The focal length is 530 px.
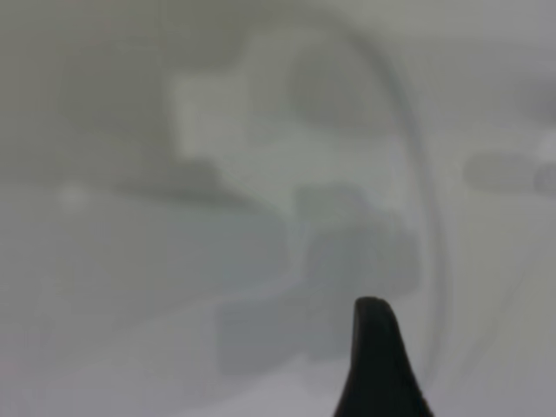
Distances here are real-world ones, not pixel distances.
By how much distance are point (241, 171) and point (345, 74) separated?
0.143 feet

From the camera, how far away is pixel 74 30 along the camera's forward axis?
13.5 centimetres

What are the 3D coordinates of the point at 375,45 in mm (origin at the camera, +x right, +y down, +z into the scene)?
(28, -52, 164)

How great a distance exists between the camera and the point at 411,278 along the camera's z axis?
0.611ft

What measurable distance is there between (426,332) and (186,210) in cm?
9.9

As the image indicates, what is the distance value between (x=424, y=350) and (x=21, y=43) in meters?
0.160

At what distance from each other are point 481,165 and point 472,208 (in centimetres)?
1.6

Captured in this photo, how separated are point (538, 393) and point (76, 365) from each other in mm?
178

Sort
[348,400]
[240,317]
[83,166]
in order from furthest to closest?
[240,317] → [83,166] → [348,400]

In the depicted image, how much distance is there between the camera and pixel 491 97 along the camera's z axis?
0.599ft

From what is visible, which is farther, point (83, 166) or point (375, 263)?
point (375, 263)

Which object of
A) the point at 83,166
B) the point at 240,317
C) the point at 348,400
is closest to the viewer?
the point at 348,400

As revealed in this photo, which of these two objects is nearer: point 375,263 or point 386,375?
point 386,375

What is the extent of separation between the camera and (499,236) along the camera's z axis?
0.196m

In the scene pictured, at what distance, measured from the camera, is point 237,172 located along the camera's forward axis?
0.157m

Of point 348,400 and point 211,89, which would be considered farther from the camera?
point 211,89

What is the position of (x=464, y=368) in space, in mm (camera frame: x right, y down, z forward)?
(68, 58, 202)

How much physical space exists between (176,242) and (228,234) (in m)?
0.015

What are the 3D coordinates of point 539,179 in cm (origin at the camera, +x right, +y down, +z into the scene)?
(9.4, -1.3, 19.7)

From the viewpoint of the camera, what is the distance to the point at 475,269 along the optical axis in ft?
0.640

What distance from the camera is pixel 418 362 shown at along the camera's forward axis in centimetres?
19.4

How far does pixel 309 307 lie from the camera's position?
0.573 feet

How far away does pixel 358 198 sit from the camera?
173 mm
